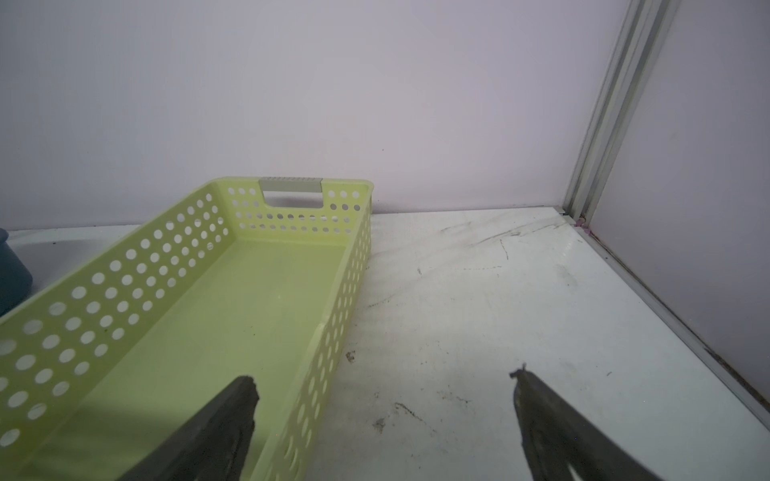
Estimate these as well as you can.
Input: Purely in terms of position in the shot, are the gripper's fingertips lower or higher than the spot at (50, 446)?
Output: Higher.
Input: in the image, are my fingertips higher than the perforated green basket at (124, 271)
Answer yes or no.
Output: No.
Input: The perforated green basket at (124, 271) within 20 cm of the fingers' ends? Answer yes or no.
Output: No.
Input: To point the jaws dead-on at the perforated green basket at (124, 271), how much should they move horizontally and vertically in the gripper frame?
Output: Left by 22.6 cm and down by 5.0 cm.
